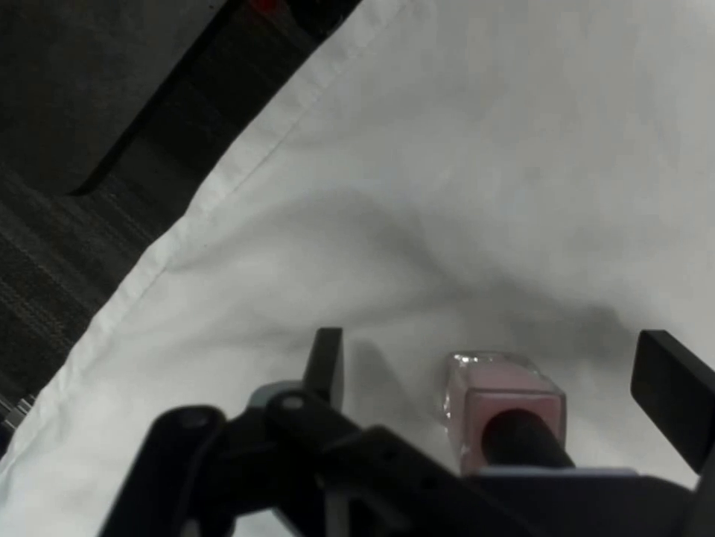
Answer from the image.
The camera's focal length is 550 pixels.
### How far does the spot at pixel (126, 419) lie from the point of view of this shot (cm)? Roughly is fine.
19 cm

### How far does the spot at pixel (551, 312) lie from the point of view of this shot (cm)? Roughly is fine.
18 cm

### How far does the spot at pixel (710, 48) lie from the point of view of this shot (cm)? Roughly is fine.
17 cm

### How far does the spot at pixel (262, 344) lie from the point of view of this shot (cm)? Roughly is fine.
18 cm

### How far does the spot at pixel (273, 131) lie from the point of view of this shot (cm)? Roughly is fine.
18 cm

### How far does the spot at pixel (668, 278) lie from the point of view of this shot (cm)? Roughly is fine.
17 cm

